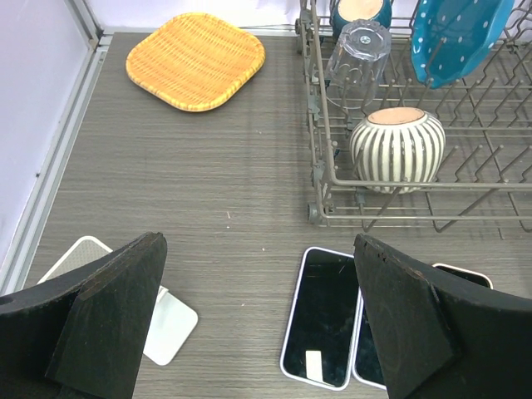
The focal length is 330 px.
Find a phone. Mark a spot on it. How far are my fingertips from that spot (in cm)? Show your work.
Where the fingertips would meet: pixel (259, 241), depth ~ 14.9 cm
Phone: pixel (317, 355), depth ~ 35.1 cm
Forward = object depth - fingertip depth = 35.1 - 14.9 = 20.2 cm
Right of the fingertips ~ 5.8 cm
Down from the fingertips ~ 14.8 cm
Total distance = sqrt(forward**2 + right**2 + down**2) = sqrt(20.2**2 + 5.8**2 + 14.8**2) = 25.7 cm
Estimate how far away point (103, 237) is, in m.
0.420
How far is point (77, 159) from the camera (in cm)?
47.4
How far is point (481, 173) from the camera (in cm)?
46.8
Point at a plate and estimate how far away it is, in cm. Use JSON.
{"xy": [468, 27], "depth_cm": 41.2}
